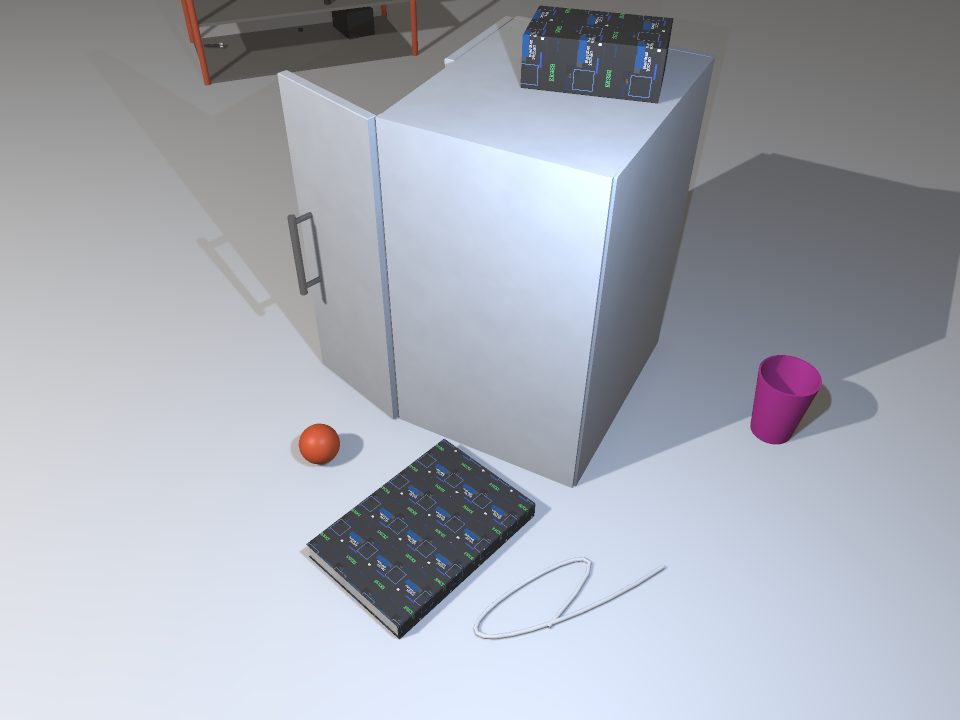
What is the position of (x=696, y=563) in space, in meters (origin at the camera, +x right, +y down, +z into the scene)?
(0.274, 0.258, 1.054)

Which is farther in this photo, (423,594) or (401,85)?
(401,85)

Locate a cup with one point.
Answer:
(780, 407)

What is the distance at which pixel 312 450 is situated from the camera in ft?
3.719

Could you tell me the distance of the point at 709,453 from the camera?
119.2 centimetres

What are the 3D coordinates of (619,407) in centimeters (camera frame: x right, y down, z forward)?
(21.0, 7.1, 124.9)

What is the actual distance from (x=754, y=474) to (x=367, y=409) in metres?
0.567

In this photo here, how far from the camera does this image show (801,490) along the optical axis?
3.751 feet

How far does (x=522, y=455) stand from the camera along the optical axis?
115.1 cm

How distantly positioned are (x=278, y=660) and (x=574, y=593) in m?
0.356

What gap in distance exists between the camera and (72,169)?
5.837ft

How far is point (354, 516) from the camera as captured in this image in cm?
107.0

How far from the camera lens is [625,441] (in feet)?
3.963

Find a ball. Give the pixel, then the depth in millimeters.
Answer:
(319,443), 1133 millimeters

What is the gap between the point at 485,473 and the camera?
1126 mm

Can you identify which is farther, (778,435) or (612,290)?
(778,435)

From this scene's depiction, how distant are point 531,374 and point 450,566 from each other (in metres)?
0.256

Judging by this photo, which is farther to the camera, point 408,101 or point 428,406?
point 428,406

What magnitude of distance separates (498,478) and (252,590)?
0.343 m
